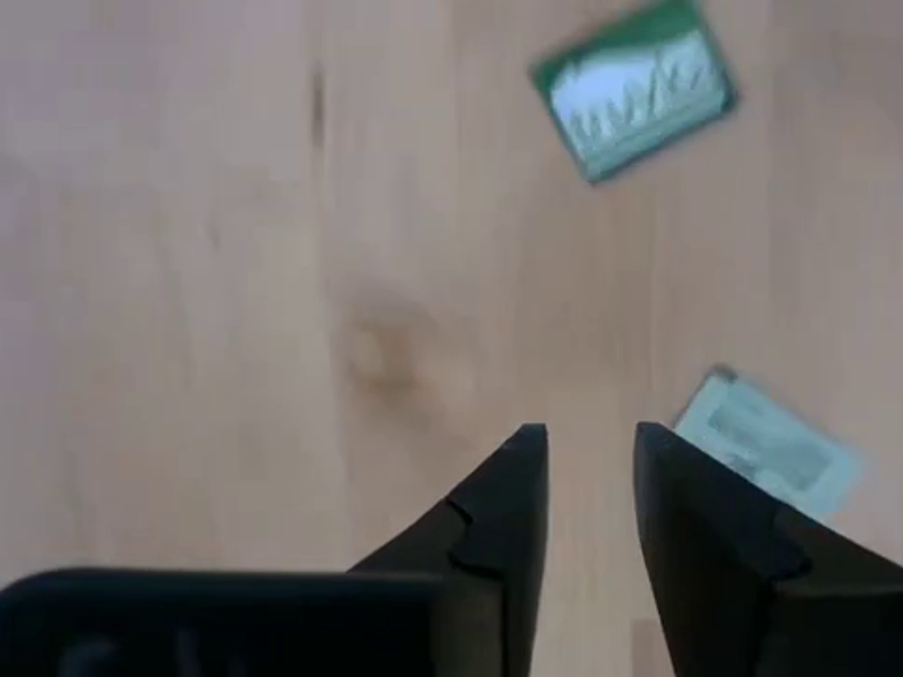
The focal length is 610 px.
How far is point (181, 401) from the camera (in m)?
0.20
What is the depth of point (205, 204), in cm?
18.8
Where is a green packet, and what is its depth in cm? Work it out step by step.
Location: (633, 85)
Edges: (557, 128), (715, 44)
Size in the image = √((715 - 557)² + (128 - 44)²) = 179 px
Real size ≈ 5.2 cm
Distance = focal length · real size / size in the image = 610 · 5.2 / 179 = 17.7 cm
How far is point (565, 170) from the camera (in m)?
0.18
